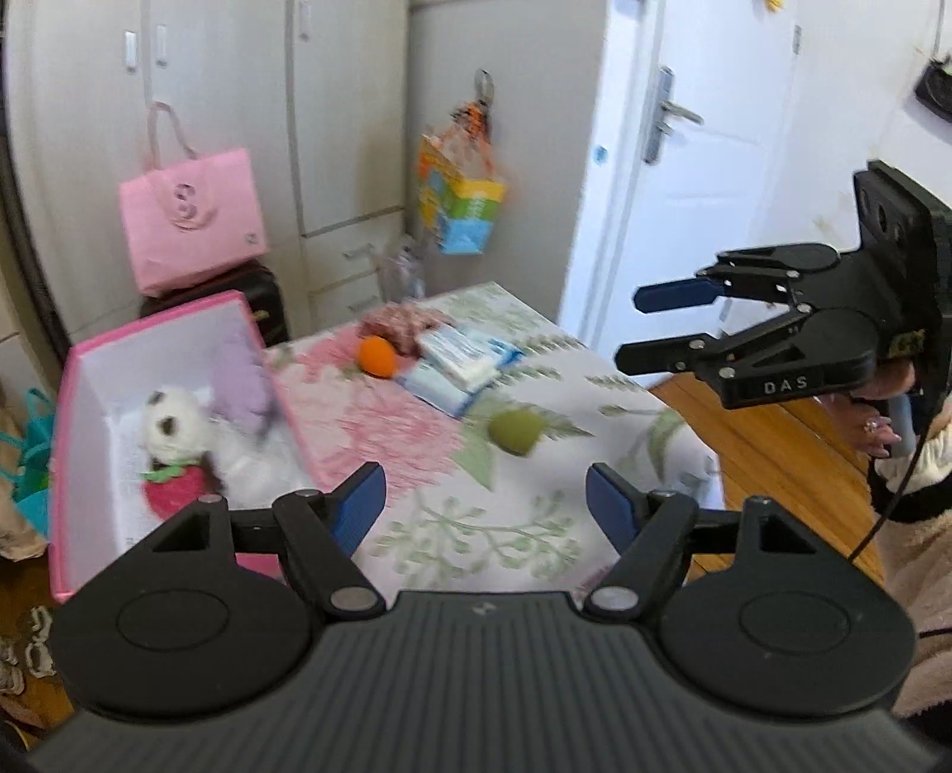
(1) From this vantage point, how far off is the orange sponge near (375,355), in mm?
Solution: It's roughly 472 millimetres from the lens.
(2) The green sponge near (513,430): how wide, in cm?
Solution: About 4.6 centimetres, judging by the image.
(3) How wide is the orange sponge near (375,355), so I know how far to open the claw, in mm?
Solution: Looks like 44 millimetres.
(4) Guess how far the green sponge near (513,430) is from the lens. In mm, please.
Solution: About 417 millimetres from the camera.
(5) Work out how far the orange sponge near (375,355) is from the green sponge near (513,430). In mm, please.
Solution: About 172 millimetres apart.
